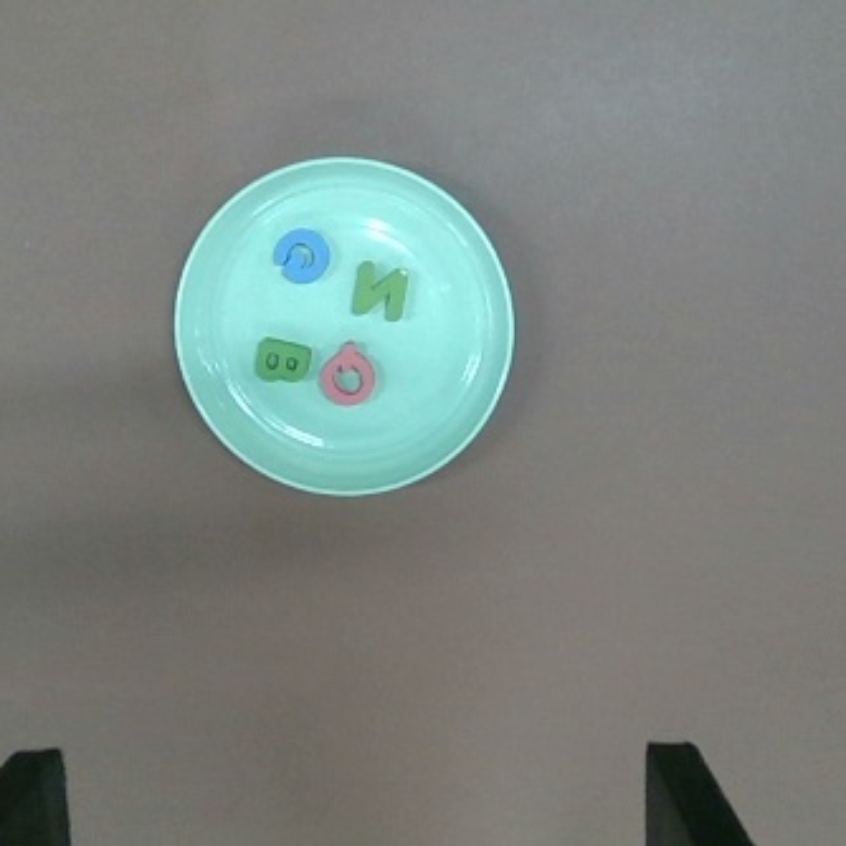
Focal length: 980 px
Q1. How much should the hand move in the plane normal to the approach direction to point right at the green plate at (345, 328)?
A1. left: 3.1 cm; up: 5.7 cm

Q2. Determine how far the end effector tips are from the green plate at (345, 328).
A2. 44.4 cm

